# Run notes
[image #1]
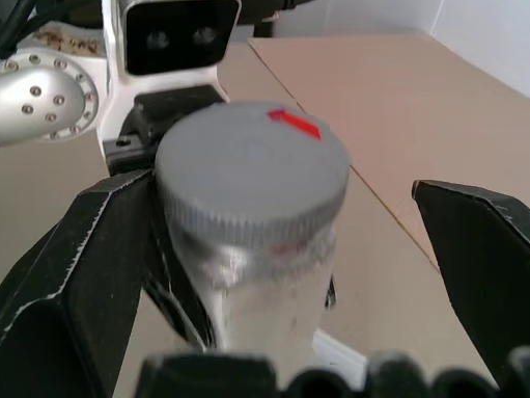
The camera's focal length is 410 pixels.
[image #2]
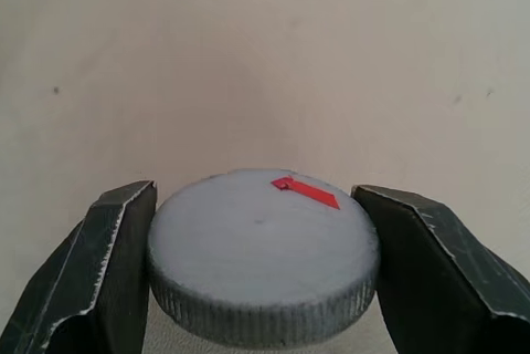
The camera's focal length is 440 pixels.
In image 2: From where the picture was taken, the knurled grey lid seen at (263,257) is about 3.0 in away.
